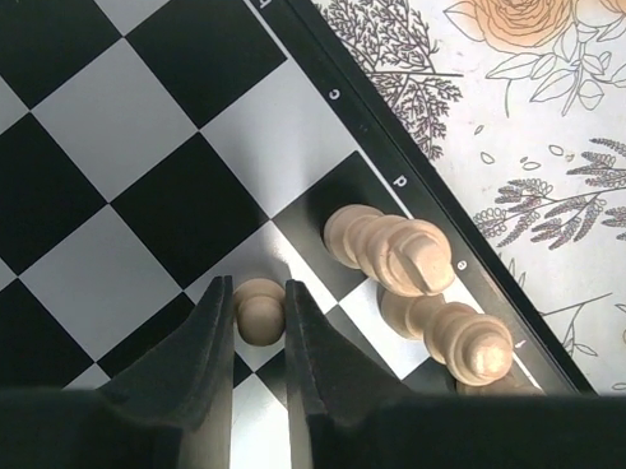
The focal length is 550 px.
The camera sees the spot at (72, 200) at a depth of 14.3 cm.
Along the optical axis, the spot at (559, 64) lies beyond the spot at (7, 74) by 4.9 cm.
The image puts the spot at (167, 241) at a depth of 14.9 cm.
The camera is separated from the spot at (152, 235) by 14.8 cm.
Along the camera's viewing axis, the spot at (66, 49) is 13.8 cm out.
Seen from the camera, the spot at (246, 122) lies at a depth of 15.0 cm.
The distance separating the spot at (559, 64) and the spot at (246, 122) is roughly 10.8 cm.
